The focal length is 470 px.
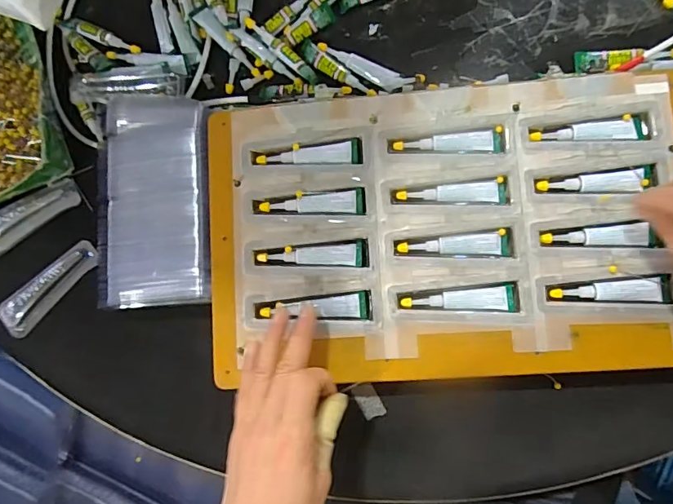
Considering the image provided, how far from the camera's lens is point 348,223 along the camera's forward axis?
1.249ft

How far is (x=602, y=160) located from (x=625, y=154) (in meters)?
0.018

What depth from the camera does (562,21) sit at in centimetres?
41.9

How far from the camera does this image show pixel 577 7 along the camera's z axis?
419 mm

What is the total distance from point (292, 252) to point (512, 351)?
0.610 ft

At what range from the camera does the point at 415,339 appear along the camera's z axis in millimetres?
358

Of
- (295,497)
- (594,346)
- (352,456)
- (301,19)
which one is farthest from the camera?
(301,19)

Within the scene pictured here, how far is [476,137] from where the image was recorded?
374 millimetres

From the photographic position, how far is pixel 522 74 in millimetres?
418

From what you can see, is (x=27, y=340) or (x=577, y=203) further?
(x=27, y=340)

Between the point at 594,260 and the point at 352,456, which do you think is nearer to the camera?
the point at 594,260

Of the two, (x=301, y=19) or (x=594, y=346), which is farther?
(x=301, y=19)

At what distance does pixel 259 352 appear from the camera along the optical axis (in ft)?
1.111

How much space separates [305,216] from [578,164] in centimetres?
21.9

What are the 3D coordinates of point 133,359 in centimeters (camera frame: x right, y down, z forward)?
(-18.3, 9.7, 43.9)

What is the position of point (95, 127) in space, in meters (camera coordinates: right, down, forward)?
(-0.225, -0.117, 0.458)

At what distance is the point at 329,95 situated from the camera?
40.8cm

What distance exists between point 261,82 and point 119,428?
1.107 ft

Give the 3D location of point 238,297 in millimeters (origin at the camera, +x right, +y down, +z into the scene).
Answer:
(-78, 36, 383)

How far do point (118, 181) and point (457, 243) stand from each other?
0.306 metres

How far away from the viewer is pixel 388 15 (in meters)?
0.443

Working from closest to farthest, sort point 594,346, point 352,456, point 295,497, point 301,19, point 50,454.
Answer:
point 295,497 → point 594,346 → point 352,456 → point 301,19 → point 50,454

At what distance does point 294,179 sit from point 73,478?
1.618 ft
